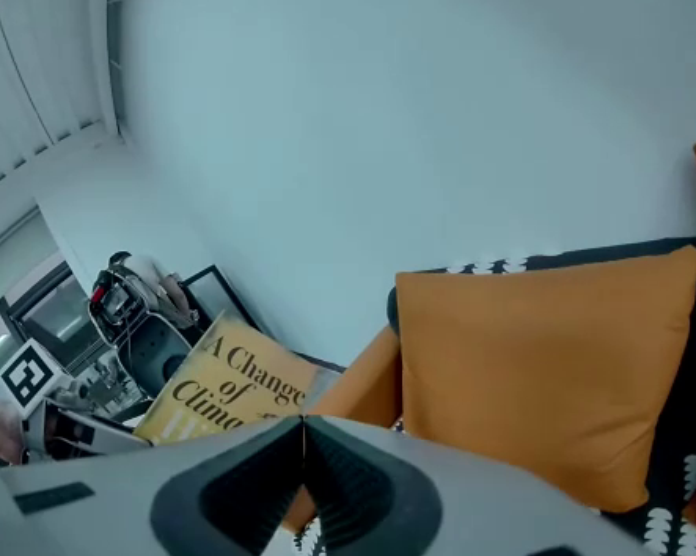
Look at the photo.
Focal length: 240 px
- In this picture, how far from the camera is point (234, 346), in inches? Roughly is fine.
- 11 inches
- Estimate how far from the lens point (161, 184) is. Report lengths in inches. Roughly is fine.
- 55 inches
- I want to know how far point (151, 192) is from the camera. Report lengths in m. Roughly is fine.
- 1.44 metres
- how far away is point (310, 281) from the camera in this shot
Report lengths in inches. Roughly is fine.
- 38 inches
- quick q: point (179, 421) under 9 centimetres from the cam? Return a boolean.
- False
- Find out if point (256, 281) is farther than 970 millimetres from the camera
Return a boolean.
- True
